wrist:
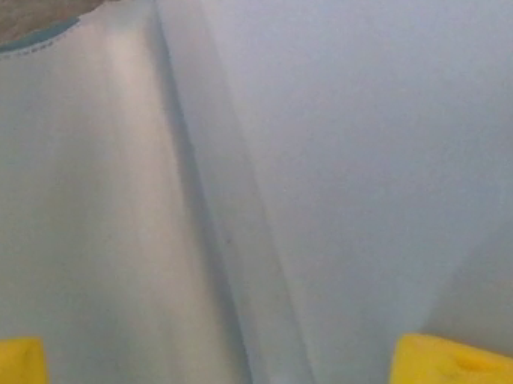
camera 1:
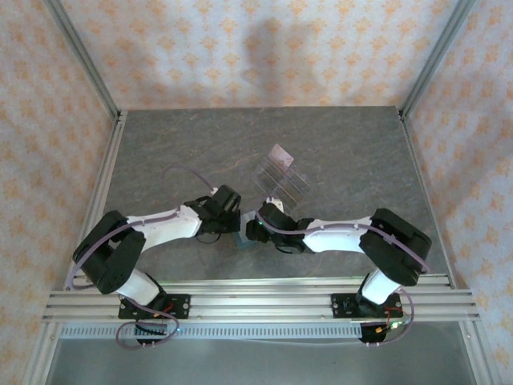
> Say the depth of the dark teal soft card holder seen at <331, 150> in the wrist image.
The camera is separated from the dark teal soft card holder seen at <331, 150> in the wrist image by 102 mm.
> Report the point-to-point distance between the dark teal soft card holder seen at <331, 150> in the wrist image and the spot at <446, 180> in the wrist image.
Between the dark teal soft card holder seen at <331, 150> in the wrist image and the spot at <446, 180> in the wrist image, the distance is 19 mm.
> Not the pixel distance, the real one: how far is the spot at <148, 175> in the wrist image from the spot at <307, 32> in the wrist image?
Measured in 3D, the distance from the spot at <148, 175> in the wrist image to the spot at <307, 32> in the wrist image is 41 mm.
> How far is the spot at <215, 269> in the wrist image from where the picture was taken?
The camera sees the spot at <215, 269> in the wrist image at a depth of 109 mm.
